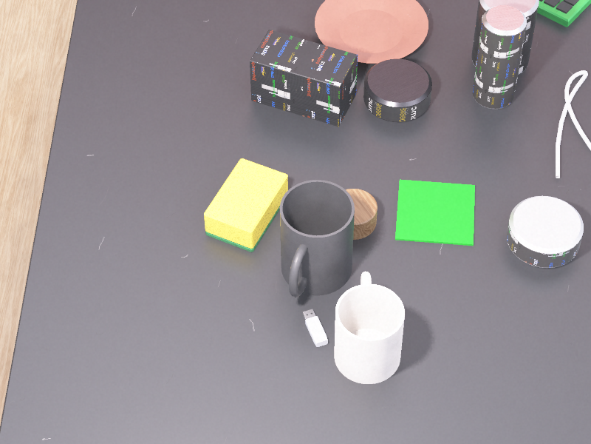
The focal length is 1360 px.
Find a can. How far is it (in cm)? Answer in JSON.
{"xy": [544, 231], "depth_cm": 155.1}
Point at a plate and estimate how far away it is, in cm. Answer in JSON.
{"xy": [372, 27], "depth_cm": 180.9}
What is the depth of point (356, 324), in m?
1.497
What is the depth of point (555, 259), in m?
1.546
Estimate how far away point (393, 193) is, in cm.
163.4
